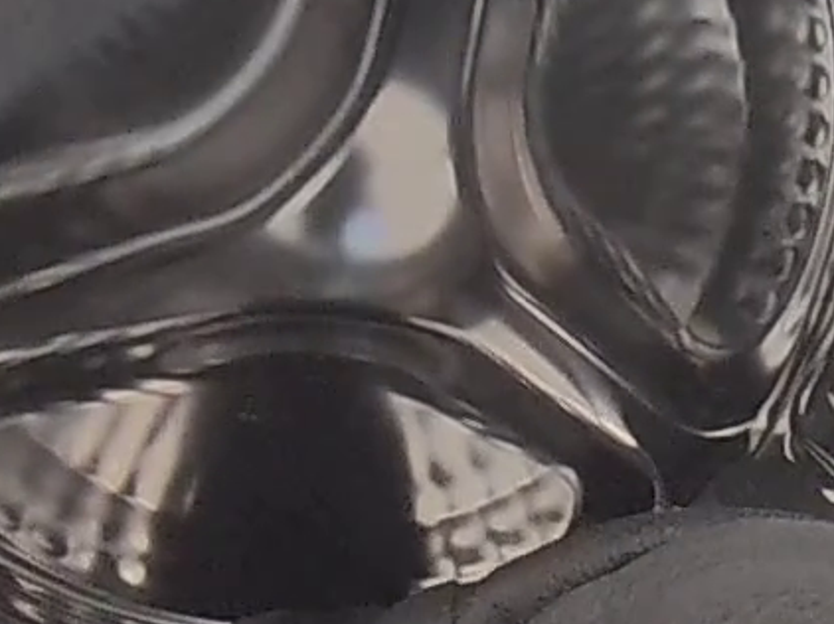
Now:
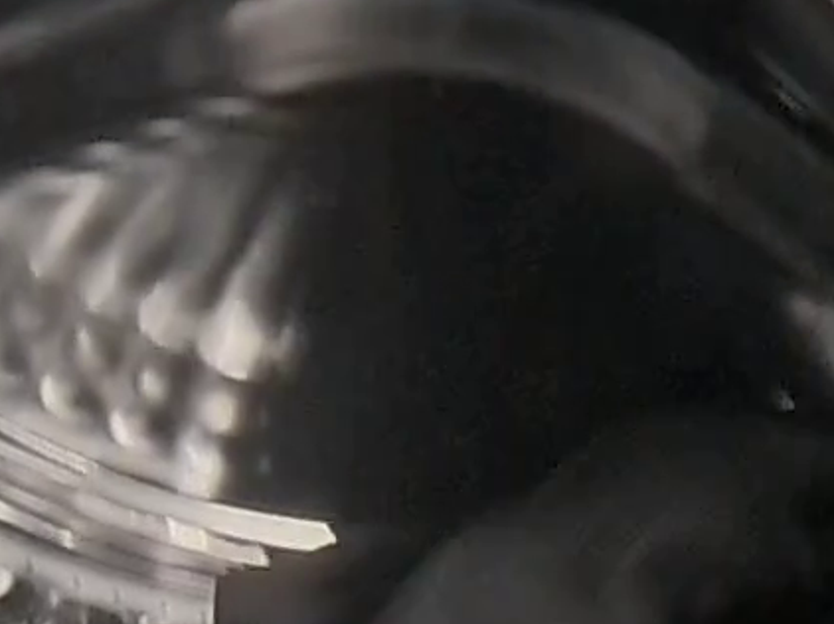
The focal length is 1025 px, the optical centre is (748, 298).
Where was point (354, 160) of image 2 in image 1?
[243, 398]
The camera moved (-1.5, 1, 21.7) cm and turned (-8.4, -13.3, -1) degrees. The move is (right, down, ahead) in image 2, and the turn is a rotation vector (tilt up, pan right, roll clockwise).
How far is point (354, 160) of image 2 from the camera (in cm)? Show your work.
Match in image 1: (243, 398)
Lens distortion: too large to triangulate
Estimated depth ≈ 23.5 cm
